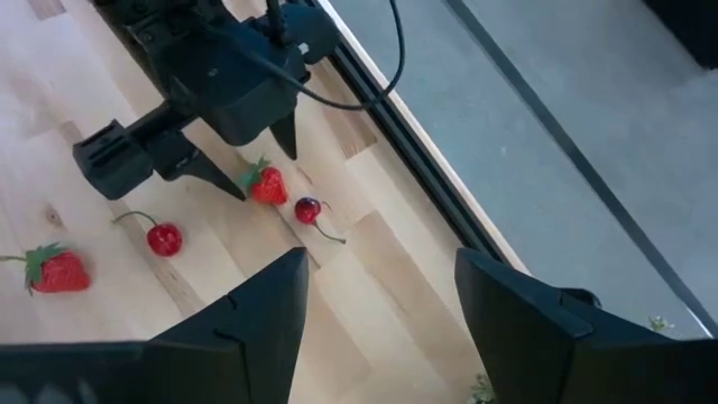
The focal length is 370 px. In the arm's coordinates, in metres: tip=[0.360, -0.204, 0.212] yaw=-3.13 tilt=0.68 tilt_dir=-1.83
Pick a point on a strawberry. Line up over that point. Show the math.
Strawberry: at (56, 274)
Spot straight below the gripper: (314, 294)
Offset right in the picture ≈ -0.181 m
Offset up in the picture ≈ 0.009 m
Picture right, in the arm's axes = (cos(yaw), sin(yaw)) = (cos(-3.13), sin(-3.13)) = (-1.000, -0.012)
Picture up, in the arm's axes = (-sin(yaw), cos(yaw)) = (0.012, -1.000)
Move = offset right · picture right + offset up · picture up = -0.181 · (-1.000, -0.012) + 0.009 · (0.012, -1.000) = (0.181, -0.007) m
New position = tip + move = (0.360, -0.204) + (0.181, -0.007) = (0.541, -0.211) m
Distance to move = √(0.181² + (-0.007)²) = 0.181 m
Already lined up (within 0.02 m)? 0.181 ≥ 0.02, so no
